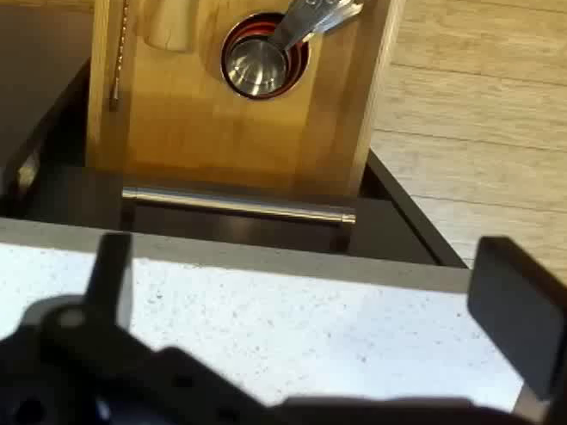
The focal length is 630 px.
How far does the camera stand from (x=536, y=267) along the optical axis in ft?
0.489

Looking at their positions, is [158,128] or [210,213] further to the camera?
[158,128]

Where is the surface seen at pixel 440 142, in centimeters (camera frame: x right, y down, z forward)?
(32.4, -15.0, 140.2)

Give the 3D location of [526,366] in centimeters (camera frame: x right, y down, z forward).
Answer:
(5.1, 3.3, 14.7)

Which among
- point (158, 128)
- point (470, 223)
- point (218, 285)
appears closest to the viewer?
point (218, 285)

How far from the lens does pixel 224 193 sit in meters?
0.466

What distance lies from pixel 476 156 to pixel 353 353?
3.530 feet

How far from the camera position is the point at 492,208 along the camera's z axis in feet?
4.886

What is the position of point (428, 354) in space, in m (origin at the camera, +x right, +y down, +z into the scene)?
(0.093, 0.094, 0.443)

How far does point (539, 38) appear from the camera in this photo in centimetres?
133.6

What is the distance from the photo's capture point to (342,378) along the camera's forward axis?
444 mm

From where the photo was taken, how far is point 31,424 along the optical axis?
0.110 m

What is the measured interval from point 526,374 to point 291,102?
0.542 m

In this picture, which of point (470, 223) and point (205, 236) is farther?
point (470, 223)

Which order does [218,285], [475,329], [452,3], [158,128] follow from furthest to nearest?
1. [452,3]
2. [158,128]
3. [475,329]
4. [218,285]

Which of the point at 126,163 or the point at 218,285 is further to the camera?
the point at 126,163

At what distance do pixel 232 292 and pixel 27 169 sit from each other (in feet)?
0.615

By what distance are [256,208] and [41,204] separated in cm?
17.2

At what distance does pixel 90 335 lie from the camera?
0.108 meters

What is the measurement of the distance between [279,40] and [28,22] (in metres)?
0.442

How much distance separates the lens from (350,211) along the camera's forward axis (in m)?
0.481

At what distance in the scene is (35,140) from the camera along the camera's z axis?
1.503 ft

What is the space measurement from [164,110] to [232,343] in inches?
12.30
